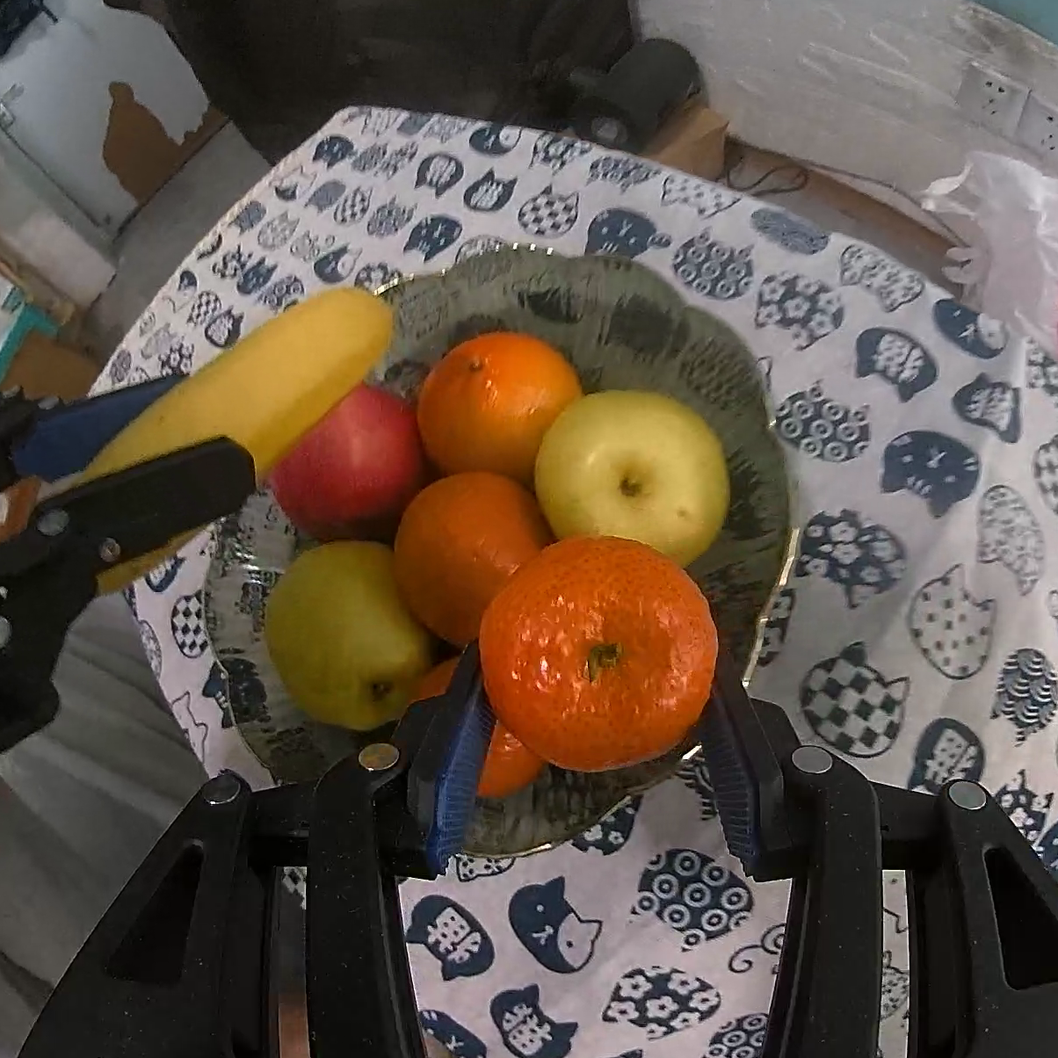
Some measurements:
Operator: Which way, rightward or leftward in the camera's view, must the red apple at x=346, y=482 be slid to knock into the orange at x=600, y=637?
Robot: Rightward
Operator: Tallying items from right to left across the image, does the orange at x=600, y=637 get tallied before the red apple?
Robot: Yes
Operator: If two balls were rolled at equal speed straight from the camera, one to the orange at x=600, y=637 and one to the red apple, which object would be hit later, the orange at x=600, y=637 or the red apple?
Robot: The red apple
